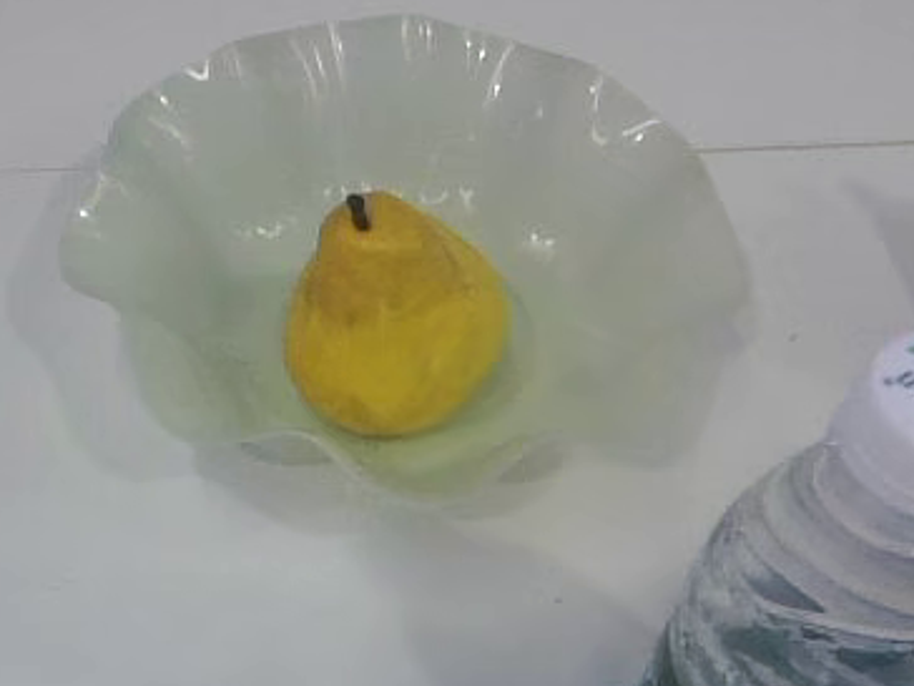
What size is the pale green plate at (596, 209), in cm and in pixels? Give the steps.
Real span ≈ 21.3 cm
Opposite edges: (99, 183), (734, 333)
Span in the image = √((734 − 99)² + (333 − 183)²) = 652 px
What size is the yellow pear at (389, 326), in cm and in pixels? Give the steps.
Real span ≈ 6.9 cm
Opposite edges: (336, 420), (446, 228)
Span in the image = √((446 − 336)² + (420 − 228)²) = 221 px
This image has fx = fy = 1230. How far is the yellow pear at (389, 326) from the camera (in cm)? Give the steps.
Depth = focal length × real span / span in the image = 1230 × 6.9 / 221 = 38.4 cm
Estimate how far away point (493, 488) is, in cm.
41.2
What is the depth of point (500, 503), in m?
0.409
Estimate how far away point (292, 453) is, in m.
0.405
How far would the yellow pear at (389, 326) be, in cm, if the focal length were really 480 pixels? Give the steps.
Depth = focal length × real span / span in the image = 480 × 6.9 / 221 = 15.0 cm
